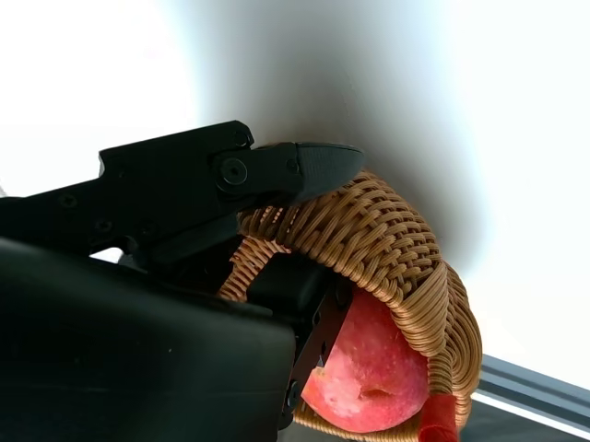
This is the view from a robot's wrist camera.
Let me know the depth of the apple at <374, 374>. Answer in a sentence.
Answer: The depth is 6.1 in.
Which one is more in the foreground, the spot at <248, 170> or the spot at <50, 66>? Answer in a sentence.
Answer: It's the spot at <248, 170>.
Is the distance from the camera to the spot at <97, 366> smaller than the distance from the camera to the spot at <20, 127>?
Answer: Yes.
In this image, which is closer: the spot at <555, 32> or the spot at <126, 121>? Answer in a sentence.
Answer: It looks like the spot at <555, 32> is nearer.
What's the distance from my viewpoint to the spot at <94, 43>? Tell me briefly.
Answer: Somewhere near 7.3 in.
Q: distance between the spot at <555, 32> and the apple at <374, 374>? Answer in a sentence.
Answer: I'd say 6.1 in.
